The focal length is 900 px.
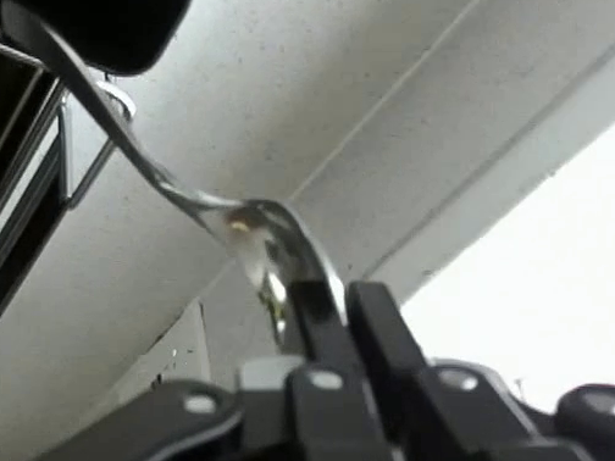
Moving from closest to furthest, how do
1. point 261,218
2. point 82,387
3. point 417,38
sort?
point 261,218 → point 417,38 → point 82,387

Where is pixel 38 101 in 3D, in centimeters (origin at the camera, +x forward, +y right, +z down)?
(42.9, -13.2, -6.4)

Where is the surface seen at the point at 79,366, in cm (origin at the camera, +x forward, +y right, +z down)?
(73.6, -19.2, 11.5)

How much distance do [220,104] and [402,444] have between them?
1.487 ft

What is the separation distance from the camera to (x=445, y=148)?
20.97 inches

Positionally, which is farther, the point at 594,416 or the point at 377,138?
the point at 377,138

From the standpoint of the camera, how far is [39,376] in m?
0.734

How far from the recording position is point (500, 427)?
4.72 inches

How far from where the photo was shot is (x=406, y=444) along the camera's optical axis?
0.432 ft

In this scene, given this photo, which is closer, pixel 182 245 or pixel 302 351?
pixel 302 351

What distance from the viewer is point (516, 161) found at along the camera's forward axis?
1.590 ft

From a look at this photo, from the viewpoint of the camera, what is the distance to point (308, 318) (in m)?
0.152

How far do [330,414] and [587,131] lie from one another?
0.371 m

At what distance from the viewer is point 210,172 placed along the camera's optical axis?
1.987 feet

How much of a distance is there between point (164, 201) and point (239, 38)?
0.138 m

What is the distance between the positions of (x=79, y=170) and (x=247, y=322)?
0.655 feet

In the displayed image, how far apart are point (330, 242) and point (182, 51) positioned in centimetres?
15.6

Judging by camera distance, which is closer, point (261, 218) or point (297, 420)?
point (297, 420)

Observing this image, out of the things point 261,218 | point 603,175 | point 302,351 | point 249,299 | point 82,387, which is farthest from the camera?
point 82,387

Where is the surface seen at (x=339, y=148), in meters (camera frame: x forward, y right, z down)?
(0.613, 0.020, -0.055)

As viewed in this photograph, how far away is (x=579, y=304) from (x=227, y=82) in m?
0.241

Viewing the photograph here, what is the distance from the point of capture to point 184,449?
10.9 cm

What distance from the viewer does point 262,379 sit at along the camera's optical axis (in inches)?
5.46
